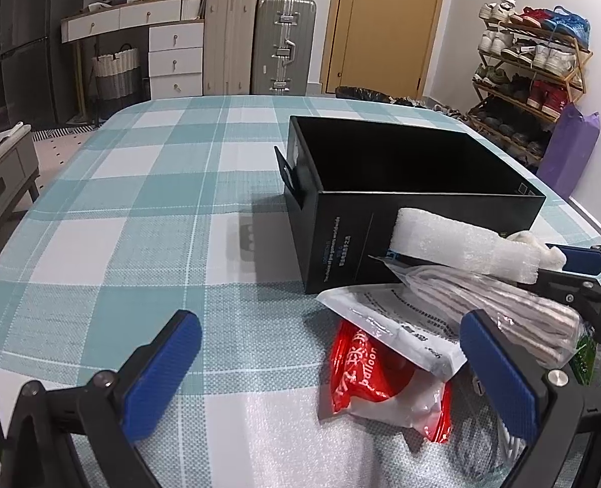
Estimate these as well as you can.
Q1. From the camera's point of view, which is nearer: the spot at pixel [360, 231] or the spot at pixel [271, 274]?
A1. The spot at pixel [360, 231].

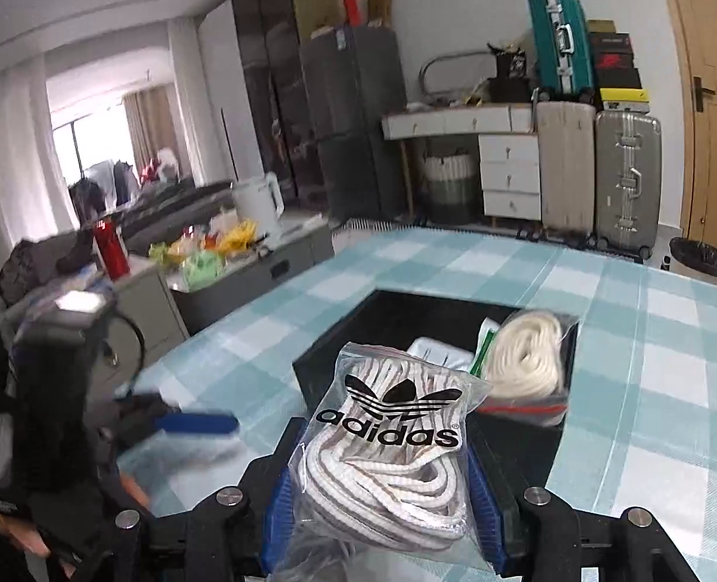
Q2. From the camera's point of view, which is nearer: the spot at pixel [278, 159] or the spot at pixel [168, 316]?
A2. The spot at pixel [168, 316].

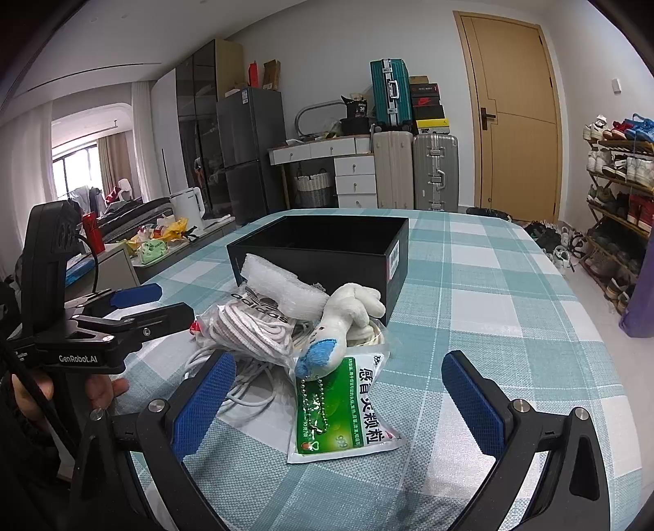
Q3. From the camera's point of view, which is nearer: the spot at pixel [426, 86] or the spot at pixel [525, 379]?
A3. The spot at pixel [525, 379].

